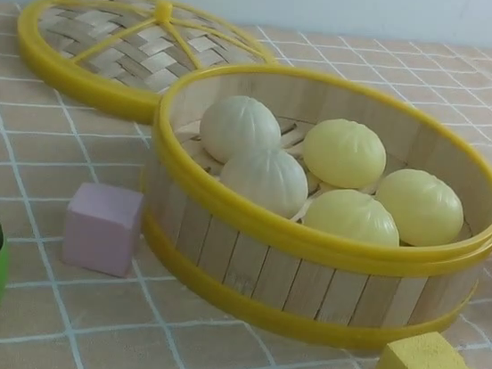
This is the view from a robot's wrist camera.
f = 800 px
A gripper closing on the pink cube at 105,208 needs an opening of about 0.04 m.
